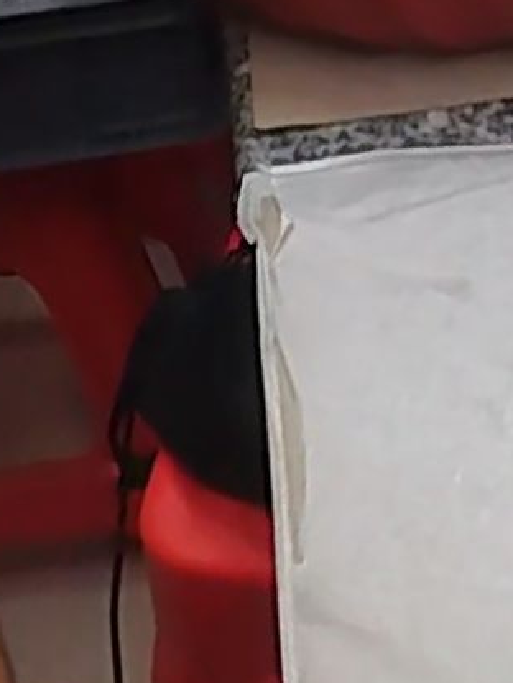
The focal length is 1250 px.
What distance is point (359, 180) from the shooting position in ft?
1.147

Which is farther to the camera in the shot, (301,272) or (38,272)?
(38,272)

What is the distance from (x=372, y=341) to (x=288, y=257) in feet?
0.133

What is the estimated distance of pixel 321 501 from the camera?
0.915ft

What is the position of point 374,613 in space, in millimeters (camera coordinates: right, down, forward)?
(24, 55, 258)

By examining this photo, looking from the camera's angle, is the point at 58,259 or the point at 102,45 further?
the point at 58,259

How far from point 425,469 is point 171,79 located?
0.526m

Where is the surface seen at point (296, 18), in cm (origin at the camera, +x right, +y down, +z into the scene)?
(1.3, -10.3, 39.6)

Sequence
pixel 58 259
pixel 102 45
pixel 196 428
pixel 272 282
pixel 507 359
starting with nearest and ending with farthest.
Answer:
1. pixel 507 359
2. pixel 272 282
3. pixel 196 428
4. pixel 102 45
5. pixel 58 259

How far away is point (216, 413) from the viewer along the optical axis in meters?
0.636

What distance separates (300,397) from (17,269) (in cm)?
72.1

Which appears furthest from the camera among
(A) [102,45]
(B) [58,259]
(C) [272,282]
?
(B) [58,259]

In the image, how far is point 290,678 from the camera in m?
0.256

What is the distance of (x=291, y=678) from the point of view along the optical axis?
0.835 feet

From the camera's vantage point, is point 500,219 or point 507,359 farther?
point 500,219

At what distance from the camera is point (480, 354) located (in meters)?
0.305

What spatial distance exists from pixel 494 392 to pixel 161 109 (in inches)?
20.70

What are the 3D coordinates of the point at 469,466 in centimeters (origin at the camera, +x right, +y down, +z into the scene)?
(4.8, 2.8, 28.0)

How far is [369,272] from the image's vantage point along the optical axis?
333 millimetres

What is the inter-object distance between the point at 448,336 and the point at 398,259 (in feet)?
0.103

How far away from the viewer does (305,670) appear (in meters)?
0.255

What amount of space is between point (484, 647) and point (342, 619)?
0.029 metres

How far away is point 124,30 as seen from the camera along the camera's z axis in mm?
731
